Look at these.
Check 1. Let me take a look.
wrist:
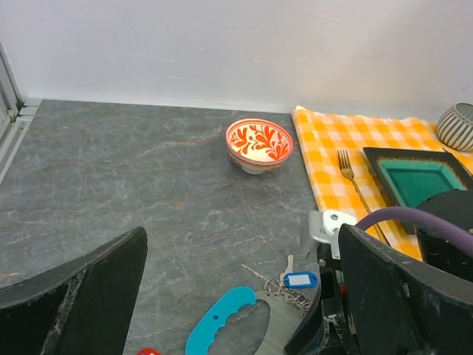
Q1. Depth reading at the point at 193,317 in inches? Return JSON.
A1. {"value_in": 16}

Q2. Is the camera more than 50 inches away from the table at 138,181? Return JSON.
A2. {"value": false}

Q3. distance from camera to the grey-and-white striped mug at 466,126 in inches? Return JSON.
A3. {"value_in": 27}

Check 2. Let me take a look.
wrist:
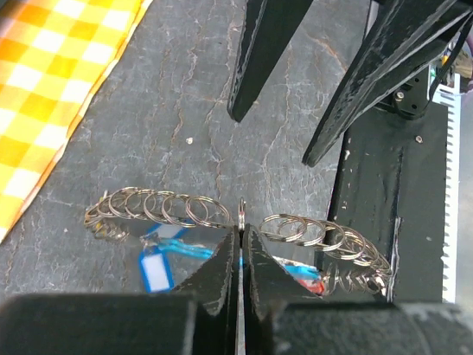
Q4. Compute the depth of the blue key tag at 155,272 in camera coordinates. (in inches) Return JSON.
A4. {"value_in": 11}

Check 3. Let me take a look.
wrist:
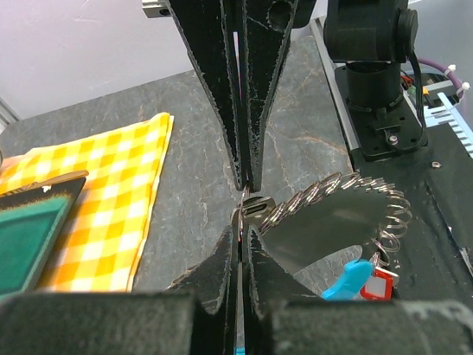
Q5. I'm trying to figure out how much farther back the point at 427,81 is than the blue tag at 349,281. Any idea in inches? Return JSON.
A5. {"value_in": 9}

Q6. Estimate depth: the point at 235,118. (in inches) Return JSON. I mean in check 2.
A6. {"value_in": 6}

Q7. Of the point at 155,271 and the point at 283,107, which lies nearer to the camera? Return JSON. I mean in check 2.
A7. {"value": "point at 155,271"}

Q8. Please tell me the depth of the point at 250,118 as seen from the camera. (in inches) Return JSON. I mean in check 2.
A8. {"value_in": 14}

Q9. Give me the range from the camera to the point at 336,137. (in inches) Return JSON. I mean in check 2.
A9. {"value_in": 5}

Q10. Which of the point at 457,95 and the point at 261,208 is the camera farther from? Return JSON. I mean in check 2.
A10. {"value": "point at 457,95"}

